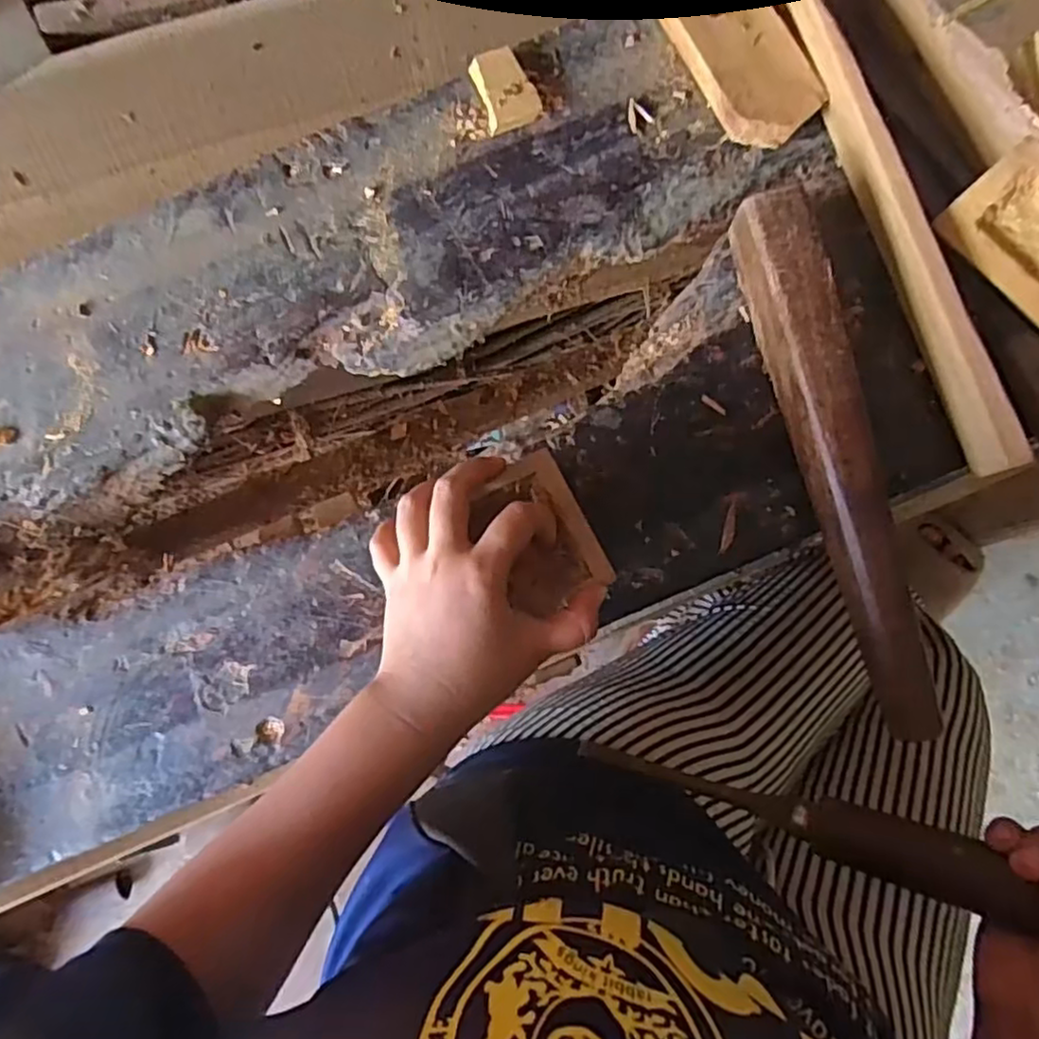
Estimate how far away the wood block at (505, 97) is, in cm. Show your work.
Endpoints: (491, 50), (520, 128)
Actual size ≈ 5.7 cm
Apparent size = √((520 - 491)² + (128 - 50)²) = 83 px
Focal length ≈ 680 px
Depth = focal length × actual size / apparent size = 680 × 5.7 / 83 = 46.7 cm
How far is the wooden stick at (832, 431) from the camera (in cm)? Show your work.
Endpoints: (758, 193), (928, 740)
Actual size ≈ 35.0 cm
Apparent size = √((928 - 758)² + (740 - 193)²) = 573 px
Depth = focal length × actual size / apparent size = 680 × 35.0 / 573 = 41.5 cm
